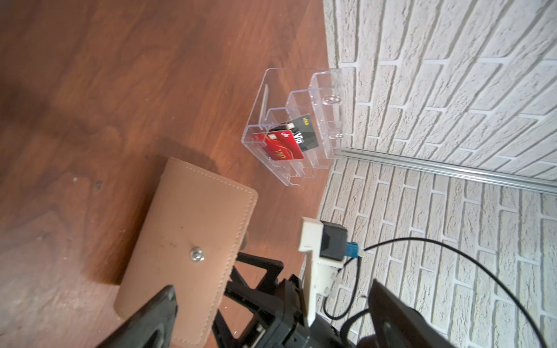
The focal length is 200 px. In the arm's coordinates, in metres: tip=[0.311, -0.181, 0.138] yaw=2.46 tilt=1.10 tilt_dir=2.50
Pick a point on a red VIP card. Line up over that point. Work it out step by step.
Red VIP card: at (281, 149)
Spot straight below the gripper: (125, 218)
Offset right in the image: about 0.198 m
Offset up in the image: about 0.002 m
Image right, in the arm's axes = (cos(yaw), sin(yaw)) = (cos(2.46), sin(2.46)) = (-0.777, 0.630)
Image up, in the arm's axes = (-sin(yaw), cos(yaw)) = (-0.630, -0.777)
Move = offset right * image right + offset up * image up = 0.198 * (-0.777, 0.630) + 0.002 * (-0.630, -0.777) = (-0.155, 0.123) m
Goal = tip + move = (0.311, -0.181) + (-0.155, 0.123) = (0.156, -0.058) m
Distance to move = sqrt((-0.155)^2 + 0.123^2) = 0.198 m
Already lined up (within 0.02 m)? 0.198 >= 0.02, so no
